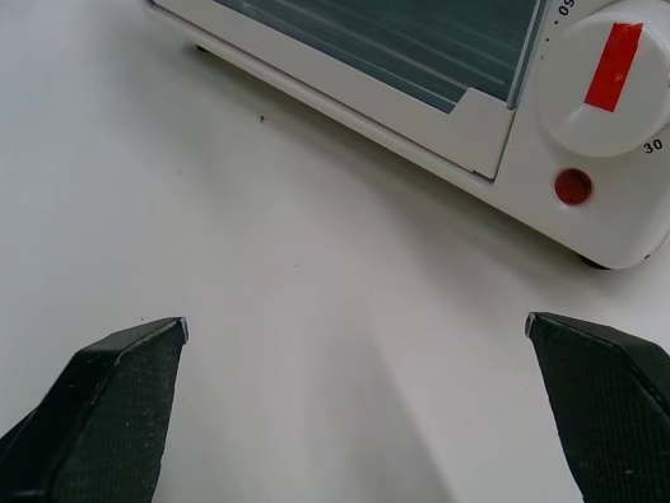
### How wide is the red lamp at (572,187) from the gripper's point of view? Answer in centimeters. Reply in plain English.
Side to side, the width of the red lamp at (572,187) is about 1.2 centimeters.

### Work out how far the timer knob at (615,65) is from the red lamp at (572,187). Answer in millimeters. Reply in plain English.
The segment joining the timer knob at (615,65) and the red lamp at (572,187) has a length of 42 millimeters.

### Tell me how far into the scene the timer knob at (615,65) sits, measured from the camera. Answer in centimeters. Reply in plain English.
The timer knob at (615,65) appears at a camera distance of 13.1 centimeters.

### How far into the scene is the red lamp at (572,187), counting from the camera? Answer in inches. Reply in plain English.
Measured from the camera, the red lamp at (572,187) is 6.5 inches away.

